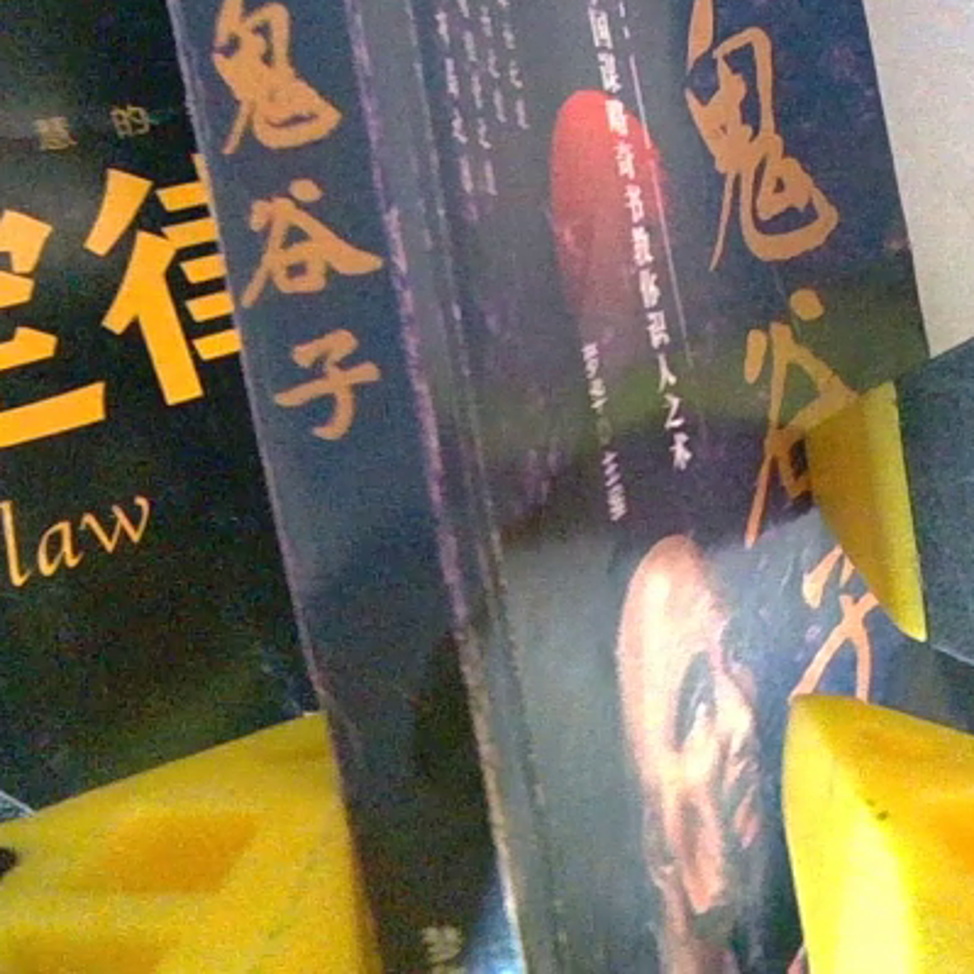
The separation between the fingertips and the cover @ column 52, row 613 measures 6 centimetres.
